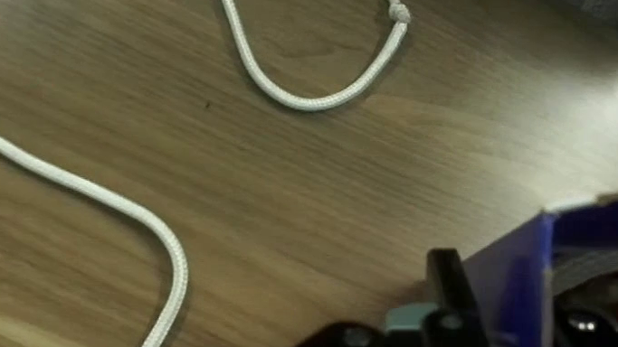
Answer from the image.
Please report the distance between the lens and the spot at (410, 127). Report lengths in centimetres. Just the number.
34.4
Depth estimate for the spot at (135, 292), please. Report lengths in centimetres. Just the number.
30.6
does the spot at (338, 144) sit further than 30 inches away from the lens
No.
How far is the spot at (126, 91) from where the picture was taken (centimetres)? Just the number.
32.8
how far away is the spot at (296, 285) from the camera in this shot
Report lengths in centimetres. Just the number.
31.7
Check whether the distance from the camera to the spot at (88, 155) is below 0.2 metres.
No.
